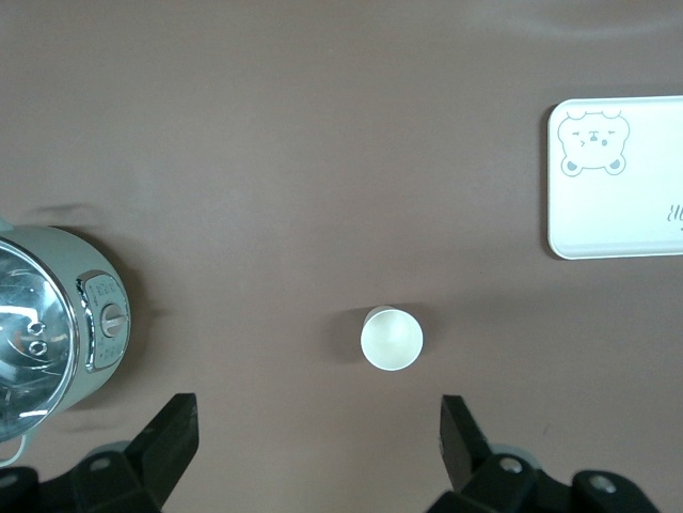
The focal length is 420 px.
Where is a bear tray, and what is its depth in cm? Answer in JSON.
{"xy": [608, 203], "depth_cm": 58.6}
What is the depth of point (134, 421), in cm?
59.9
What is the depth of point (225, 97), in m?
0.565
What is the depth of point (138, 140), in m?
0.567
